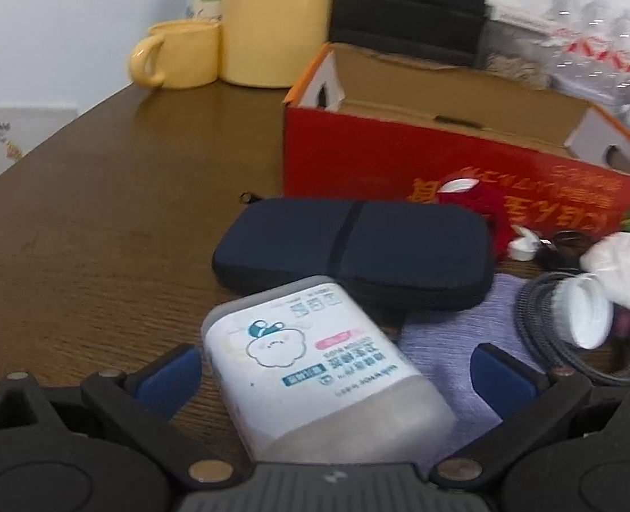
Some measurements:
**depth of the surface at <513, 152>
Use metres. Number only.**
0.247

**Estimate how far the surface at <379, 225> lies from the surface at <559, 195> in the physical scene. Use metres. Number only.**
0.150

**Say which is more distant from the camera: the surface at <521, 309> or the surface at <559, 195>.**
surface at <559, 195>

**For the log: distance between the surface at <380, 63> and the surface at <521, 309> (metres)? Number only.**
0.336

